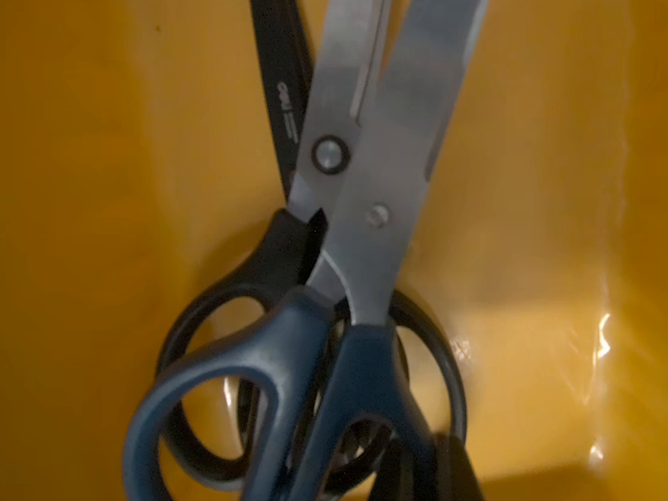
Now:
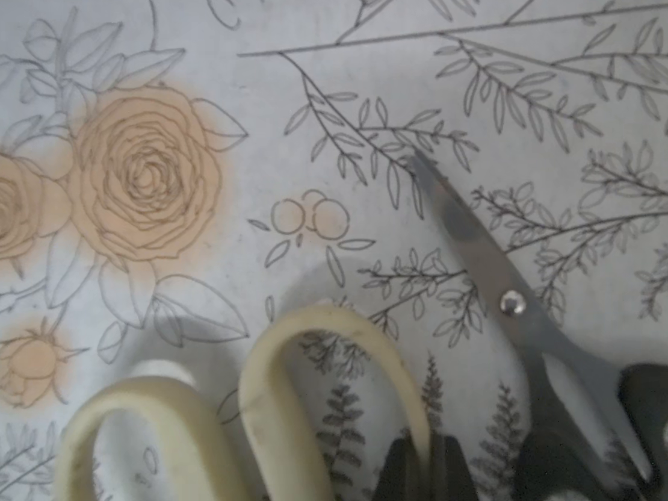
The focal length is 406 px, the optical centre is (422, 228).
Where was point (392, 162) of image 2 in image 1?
out of view
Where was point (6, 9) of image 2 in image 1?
out of view
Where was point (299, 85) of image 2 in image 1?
out of view
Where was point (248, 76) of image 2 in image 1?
out of view
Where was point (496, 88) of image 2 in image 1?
out of view
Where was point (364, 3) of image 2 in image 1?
out of view
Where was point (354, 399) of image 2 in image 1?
out of view
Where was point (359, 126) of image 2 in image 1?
out of view
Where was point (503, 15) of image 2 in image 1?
out of view
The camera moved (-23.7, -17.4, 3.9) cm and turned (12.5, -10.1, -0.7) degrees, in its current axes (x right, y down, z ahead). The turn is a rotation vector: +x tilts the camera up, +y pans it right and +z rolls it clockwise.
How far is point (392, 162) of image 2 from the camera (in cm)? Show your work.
Match in image 1: out of view, so can't triangulate
Depth by eye ≈ 9.6 cm
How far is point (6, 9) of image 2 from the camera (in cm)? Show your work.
Match in image 1: out of view, so can't triangulate
Depth by eye ≈ 10.2 cm
